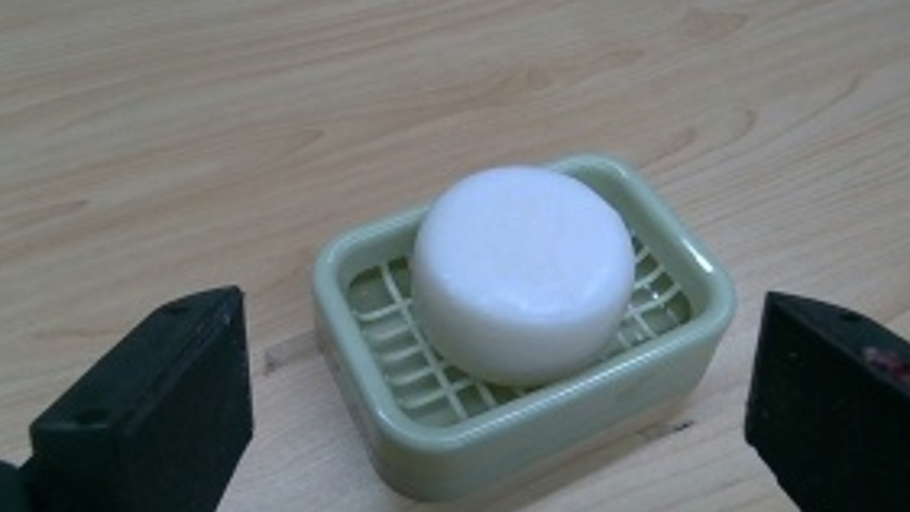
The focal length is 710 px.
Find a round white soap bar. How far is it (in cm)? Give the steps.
Pixel: (523, 264)
Edge pixels: (412, 277), (633, 277)
Size in pixels = 633 - 412 = 221 px
Real size ≈ 6.3 cm
Distance from the camera = focal length · real size / size in pixels = 710 · 6.3 / 221 = 20.2 cm
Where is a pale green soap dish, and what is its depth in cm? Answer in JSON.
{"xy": [458, 429], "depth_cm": 19.0}
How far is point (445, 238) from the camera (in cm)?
20.3
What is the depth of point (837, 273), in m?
0.265
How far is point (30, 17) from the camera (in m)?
0.344
